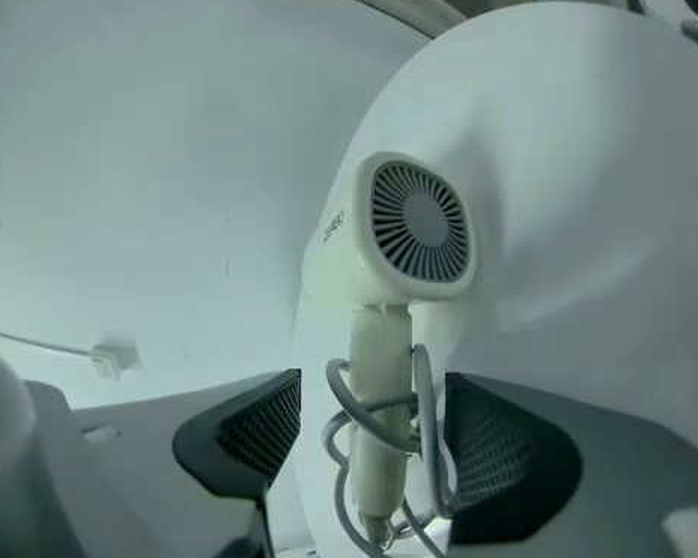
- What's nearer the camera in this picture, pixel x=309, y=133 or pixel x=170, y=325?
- Pixel x=309, y=133
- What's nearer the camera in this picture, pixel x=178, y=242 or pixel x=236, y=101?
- Pixel x=236, y=101
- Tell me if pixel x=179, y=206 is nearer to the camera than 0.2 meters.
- No
